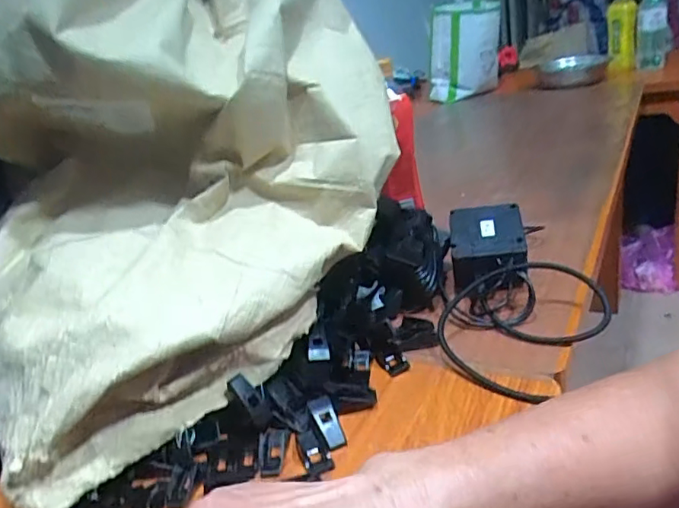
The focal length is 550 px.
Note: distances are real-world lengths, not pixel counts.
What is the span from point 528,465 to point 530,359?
204 millimetres

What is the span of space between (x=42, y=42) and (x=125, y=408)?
294 mm

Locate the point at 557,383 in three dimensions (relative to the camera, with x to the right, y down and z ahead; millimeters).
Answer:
(165, 98, 417)

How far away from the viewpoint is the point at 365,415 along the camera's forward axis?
0.42 m

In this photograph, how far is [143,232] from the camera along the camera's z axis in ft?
1.58

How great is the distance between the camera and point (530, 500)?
25.1 cm

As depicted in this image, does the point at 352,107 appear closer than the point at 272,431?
No

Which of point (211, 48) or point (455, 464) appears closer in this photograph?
point (455, 464)

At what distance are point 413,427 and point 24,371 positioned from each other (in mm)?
282

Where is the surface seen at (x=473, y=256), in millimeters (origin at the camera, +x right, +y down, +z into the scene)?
(130, 3, 535)

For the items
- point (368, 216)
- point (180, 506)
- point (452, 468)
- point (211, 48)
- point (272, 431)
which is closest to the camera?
point (452, 468)

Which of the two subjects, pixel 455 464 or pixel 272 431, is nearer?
pixel 455 464

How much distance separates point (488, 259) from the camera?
53.3 cm

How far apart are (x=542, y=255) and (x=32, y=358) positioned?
51.7 cm

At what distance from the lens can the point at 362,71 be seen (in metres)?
0.56

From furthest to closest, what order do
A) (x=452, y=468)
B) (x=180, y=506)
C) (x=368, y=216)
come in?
(x=368, y=216) → (x=180, y=506) → (x=452, y=468)

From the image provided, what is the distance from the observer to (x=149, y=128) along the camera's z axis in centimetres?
50.7

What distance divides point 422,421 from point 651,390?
0.530ft

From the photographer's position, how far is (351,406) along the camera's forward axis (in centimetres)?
42.6

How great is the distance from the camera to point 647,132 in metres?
1.48

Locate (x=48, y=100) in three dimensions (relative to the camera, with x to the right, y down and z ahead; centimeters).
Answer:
(-24.2, -12.8, 45.9)

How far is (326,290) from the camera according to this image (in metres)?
0.54

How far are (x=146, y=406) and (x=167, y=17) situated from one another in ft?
1.14
